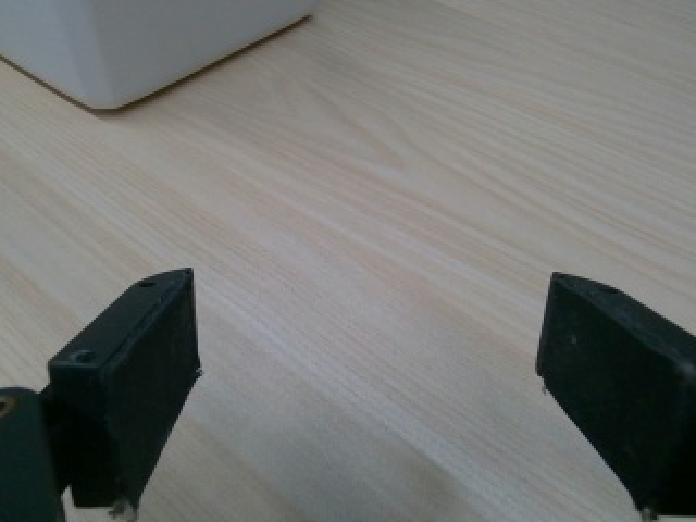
[INFO] point [468, 216] camera distance: 186 mm
[INFO] farther from viewpoint point [396, 342] vs point [570, 292]: point [396, 342]
[INFO] point [566, 118] depth from viewpoint: 241 mm
[INFO] point [601, 492] camera depth: 126 mm
[INFO] point [566, 118]–point [468, 216] distance: 99 mm
